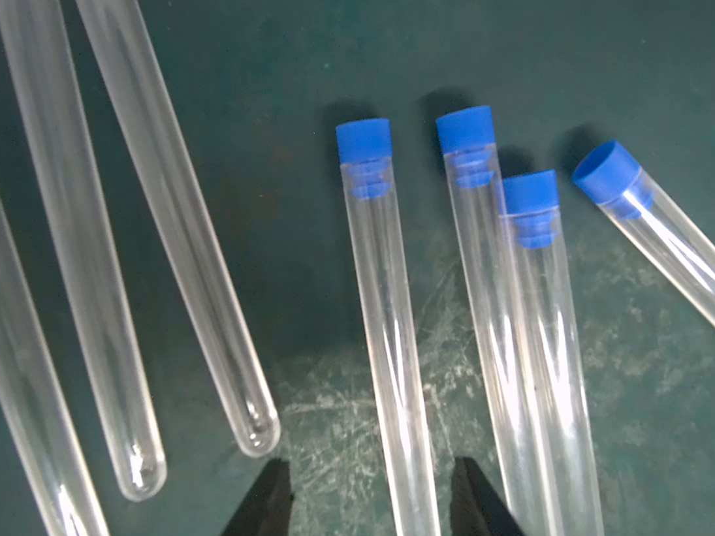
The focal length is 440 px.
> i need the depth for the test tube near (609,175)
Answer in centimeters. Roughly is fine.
13 cm
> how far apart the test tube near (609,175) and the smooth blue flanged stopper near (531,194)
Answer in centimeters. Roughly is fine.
2 cm
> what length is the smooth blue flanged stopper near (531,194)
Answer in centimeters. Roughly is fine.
2 cm
